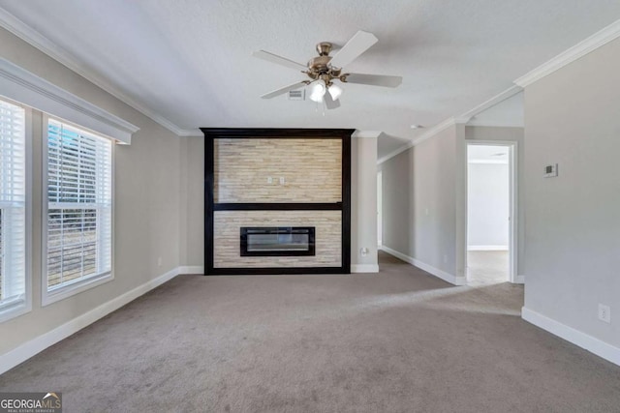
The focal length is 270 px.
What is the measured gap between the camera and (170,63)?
2461 mm

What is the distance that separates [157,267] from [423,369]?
372 centimetres

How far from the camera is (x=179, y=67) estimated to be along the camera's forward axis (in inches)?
99.4

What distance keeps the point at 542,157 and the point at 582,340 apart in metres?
1.63

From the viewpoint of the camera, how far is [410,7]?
1765 millimetres

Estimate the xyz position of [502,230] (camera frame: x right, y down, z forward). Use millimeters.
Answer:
(5369, 676, 7621)

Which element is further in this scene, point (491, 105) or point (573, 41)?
point (491, 105)

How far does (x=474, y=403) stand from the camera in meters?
1.61

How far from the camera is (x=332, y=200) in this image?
478 cm

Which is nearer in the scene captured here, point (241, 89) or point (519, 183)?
point (241, 89)

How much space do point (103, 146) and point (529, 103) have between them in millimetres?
4476

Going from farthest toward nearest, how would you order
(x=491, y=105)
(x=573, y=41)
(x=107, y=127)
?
1. (x=491, y=105)
2. (x=107, y=127)
3. (x=573, y=41)

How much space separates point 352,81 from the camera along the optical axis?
7.46 feet

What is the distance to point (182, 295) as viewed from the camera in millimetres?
3582

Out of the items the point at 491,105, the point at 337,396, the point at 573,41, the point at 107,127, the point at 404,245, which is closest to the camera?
the point at 337,396

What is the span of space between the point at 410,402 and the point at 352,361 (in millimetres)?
514

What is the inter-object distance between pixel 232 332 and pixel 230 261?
2.25m

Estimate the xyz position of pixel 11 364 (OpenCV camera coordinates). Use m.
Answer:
(-2.12, 1.12, 1.93)

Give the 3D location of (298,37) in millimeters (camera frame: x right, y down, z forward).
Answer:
(-85, -1300, 2094)

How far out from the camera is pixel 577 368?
6.42 feet

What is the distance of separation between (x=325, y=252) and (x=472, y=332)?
2578 mm

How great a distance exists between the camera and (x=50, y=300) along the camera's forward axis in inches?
89.6

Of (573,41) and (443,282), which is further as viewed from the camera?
(443,282)
